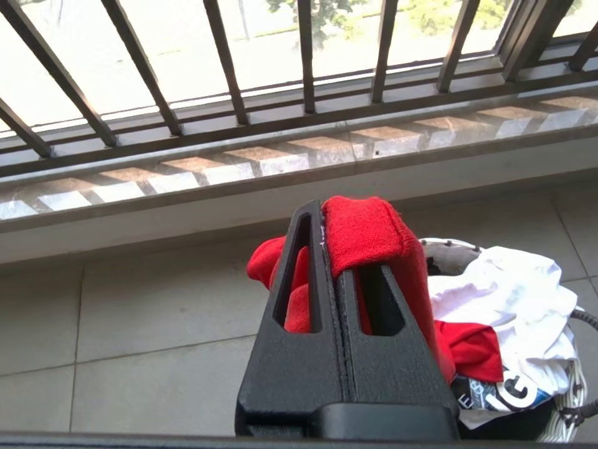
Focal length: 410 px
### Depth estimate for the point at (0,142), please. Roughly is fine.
78 centimeters

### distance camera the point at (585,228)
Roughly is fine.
100 centimeters

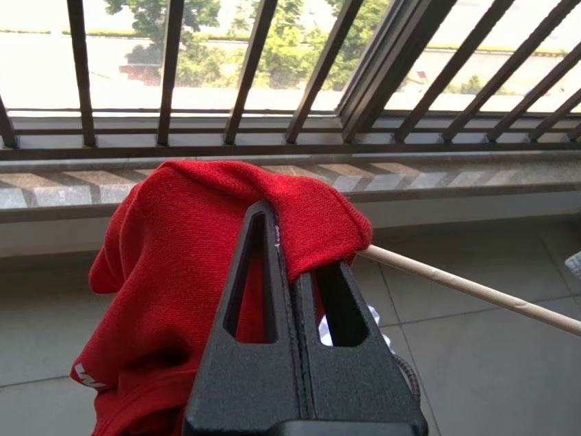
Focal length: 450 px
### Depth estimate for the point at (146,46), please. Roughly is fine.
69 centimeters

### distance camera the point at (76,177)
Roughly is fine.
77 centimeters

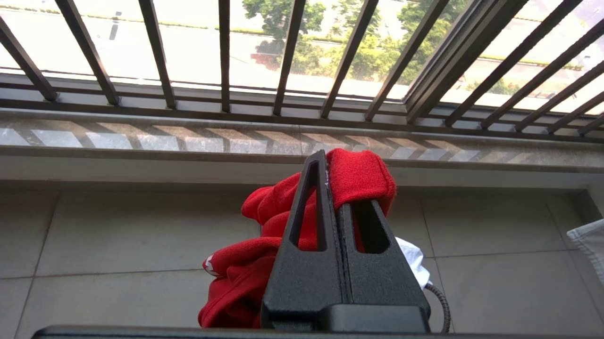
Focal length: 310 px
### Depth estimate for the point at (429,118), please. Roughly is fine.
92 centimeters

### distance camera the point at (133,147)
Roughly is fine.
73 centimeters

